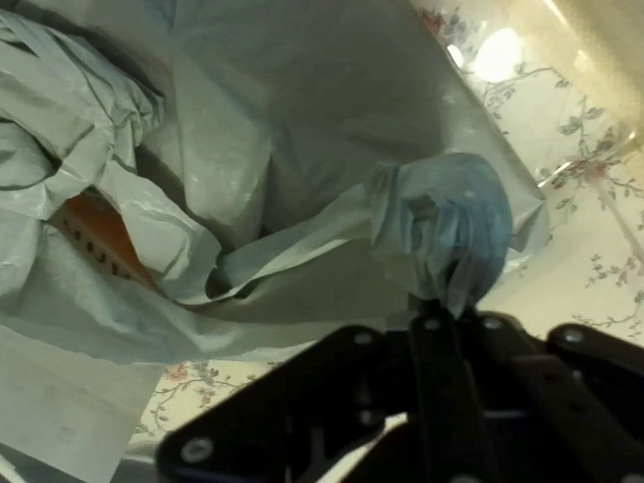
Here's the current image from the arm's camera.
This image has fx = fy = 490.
depth to the spot at (170, 127): 0.25 m
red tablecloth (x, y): not in this picture
the spot at (71, 51) camera depth: 0.22 m
